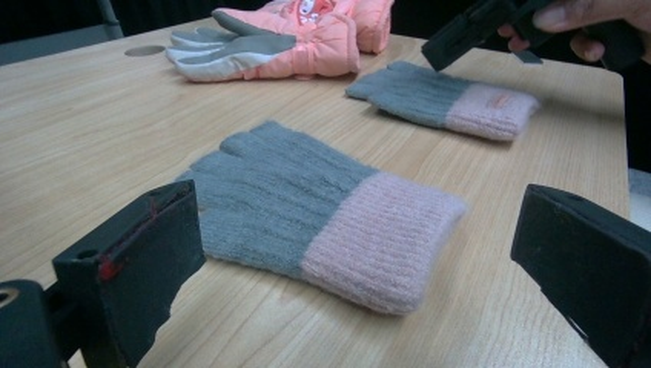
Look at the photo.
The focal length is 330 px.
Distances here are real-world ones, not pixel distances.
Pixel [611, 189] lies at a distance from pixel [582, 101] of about 14 centimeters.
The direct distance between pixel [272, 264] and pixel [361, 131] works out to 15 centimeters.
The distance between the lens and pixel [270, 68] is 33 centimeters.
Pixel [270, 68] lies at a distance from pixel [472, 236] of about 25 centimeters.
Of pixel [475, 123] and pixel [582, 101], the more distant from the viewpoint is pixel [582, 101].
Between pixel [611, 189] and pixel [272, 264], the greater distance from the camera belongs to pixel [611, 189].
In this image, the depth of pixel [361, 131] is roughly 26 centimeters.
